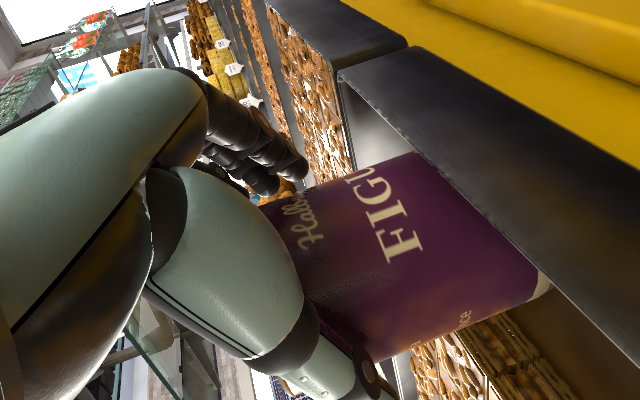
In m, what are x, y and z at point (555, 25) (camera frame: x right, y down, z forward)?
(0.139, -0.103, 0.268)

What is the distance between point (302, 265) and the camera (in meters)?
0.154

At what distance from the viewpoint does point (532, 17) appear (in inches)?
11.19

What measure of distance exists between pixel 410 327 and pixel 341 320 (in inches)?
1.05

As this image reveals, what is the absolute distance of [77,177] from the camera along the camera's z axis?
0.233 ft

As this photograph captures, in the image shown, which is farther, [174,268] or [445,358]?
[445,358]

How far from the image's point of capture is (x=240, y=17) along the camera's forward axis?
73.6 centimetres

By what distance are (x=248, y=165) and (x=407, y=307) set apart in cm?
9.8

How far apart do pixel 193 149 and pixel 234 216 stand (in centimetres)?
2.8

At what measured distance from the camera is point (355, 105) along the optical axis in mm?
237

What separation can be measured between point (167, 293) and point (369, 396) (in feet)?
0.231

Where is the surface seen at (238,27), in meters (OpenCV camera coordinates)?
(-0.182, -0.385, 1.015)

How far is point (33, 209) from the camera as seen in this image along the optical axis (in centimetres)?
6.3

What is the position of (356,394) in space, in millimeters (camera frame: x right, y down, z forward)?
(10, 55, 129)

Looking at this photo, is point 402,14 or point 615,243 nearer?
point 615,243

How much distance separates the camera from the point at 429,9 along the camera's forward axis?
0.404 meters

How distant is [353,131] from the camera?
245 millimetres

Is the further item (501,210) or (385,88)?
(385,88)

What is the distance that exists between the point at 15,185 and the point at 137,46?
247.0cm

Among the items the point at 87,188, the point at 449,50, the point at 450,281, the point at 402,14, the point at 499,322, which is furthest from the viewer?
the point at 402,14

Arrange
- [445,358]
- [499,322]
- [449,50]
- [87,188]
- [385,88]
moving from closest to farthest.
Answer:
[87,188] → [385,88] → [499,322] → [445,358] → [449,50]

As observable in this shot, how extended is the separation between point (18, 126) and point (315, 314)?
0.078m

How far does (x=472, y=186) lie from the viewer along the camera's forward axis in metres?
0.130
